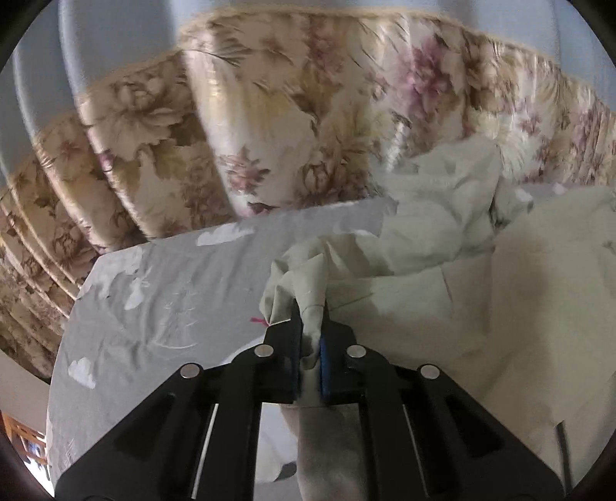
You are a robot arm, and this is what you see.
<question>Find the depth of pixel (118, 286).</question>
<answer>9.7 inches</answer>
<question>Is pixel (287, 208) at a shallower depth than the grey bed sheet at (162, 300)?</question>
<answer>No</answer>
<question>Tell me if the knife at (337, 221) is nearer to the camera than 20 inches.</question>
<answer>Can't see any knife</answer>
